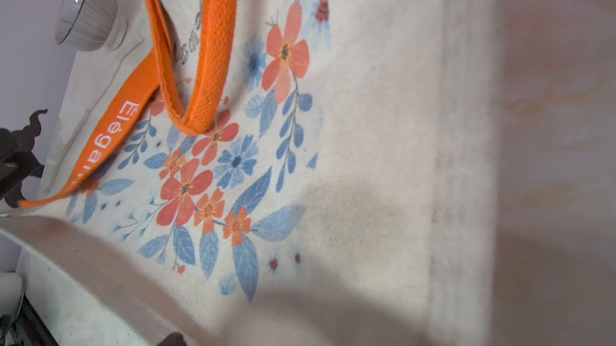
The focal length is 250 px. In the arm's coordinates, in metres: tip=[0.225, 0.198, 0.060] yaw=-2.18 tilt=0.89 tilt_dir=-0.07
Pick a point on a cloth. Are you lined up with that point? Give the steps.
Cloth: pixel (291, 235)
Where the gripper would land if lowered vertically: (354, 325)
Gap right in the image ≈ -0.014 m
Gap up in the image ≈ 0.041 m
Image right, in the arm's axes = (cos(yaw), sin(yaw)) = (cos(-2.18), sin(-2.18)) = (-0.572, -0.820)
Image up, in the arm's axes = (-sin(yaw), cos(yaw)) = (0.820, -0.572)
Move = gap right × image right + gap up × image up = -0.014 × (-0.572, -0.820) + 0.041 × (0.820, -0.572) = (0.042, -0.012) m
Target = tip + move = (0.225, 0.198) + (0.042, -0.012) = (0.267, 0.186) m
Distance to move = √(0.042² + (-0.012)²) = 0.044 m
Lined up (within 0.02 m)? 0.044 ≥ 0.02, so no
